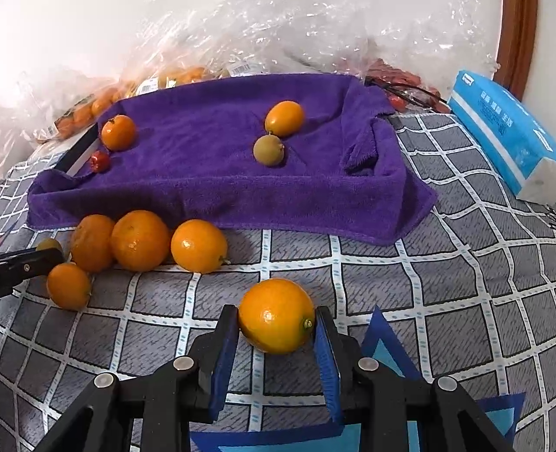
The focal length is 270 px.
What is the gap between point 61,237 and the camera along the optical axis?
7.45 inches

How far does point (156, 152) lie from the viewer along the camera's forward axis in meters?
0.249

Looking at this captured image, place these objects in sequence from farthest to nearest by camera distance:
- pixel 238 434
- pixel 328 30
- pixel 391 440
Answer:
pixel 328 30 → pixel 238 434 → pixel 391 440

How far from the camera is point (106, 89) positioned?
378mm

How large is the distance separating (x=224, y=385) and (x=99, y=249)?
5.11 inches

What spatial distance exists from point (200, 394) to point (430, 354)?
10.9 cm

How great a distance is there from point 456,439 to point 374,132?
196 millimetres

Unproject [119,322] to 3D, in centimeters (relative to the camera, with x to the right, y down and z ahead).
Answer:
(-9.6, 5.6, 13.4)

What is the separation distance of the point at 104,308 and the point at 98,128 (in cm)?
25.0

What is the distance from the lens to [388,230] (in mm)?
151

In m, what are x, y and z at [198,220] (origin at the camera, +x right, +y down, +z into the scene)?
(-0.047, -0.003, 0.153)

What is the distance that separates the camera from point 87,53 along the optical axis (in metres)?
0.360

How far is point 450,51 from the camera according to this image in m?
0.273

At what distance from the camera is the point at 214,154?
23.1 centimetres

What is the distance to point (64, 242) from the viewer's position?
18.4cm

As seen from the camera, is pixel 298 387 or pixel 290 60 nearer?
pixel 298 387

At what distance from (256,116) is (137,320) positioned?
0.227 metres

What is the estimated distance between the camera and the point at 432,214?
166 millimetres

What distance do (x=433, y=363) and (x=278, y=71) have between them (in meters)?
0.344

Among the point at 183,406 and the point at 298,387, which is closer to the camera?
the point at 183,406

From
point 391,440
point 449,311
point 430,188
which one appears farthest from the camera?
point 430,188

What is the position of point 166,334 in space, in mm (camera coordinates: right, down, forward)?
(-62, 59, 130)

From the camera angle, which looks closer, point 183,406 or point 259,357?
point 183,406
